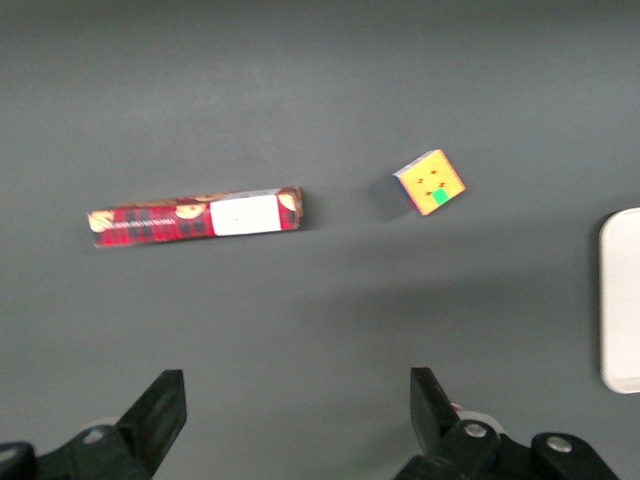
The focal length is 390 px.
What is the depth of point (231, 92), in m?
0.48
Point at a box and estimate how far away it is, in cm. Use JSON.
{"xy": [261, 210], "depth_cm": 42.3}
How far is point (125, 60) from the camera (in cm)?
47.2
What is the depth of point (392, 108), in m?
0.48
